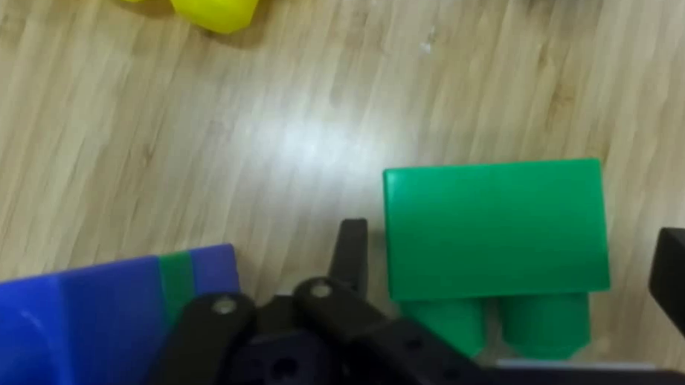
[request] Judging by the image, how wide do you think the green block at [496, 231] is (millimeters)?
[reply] 61 millimeters
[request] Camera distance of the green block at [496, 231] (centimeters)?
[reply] 15.1 centimeters
